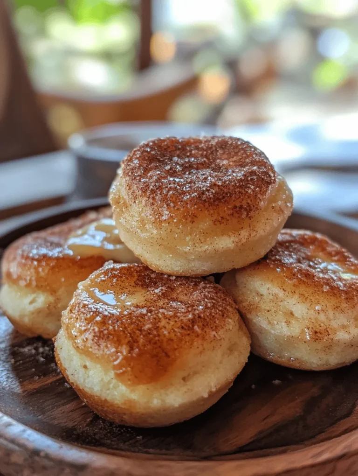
A grasp on the cinnamon sugar muffin @ 150,344 requires a jaw opening of about 3 inches.
Looking through the camera, the cinnamon sugar muffin @ 150,344 is about 10 inches away.
